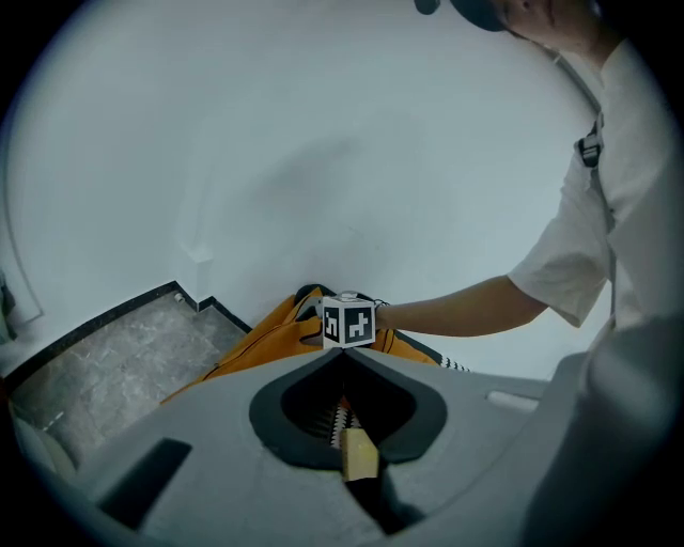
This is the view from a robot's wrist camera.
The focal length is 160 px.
**Question:** Is the spot at (231, 337) farther from the camera than the spot at (394, 171)? (Y/N)
**Answer:** Y

**Question:** What is the depth value of the spot at (347, 140)?
**Answer:** 20.4 inches

**Question:** Kindly provide the distance between the spot at (346, 259) and the spot at (347, 140).
**Answer:** 18.6 inches

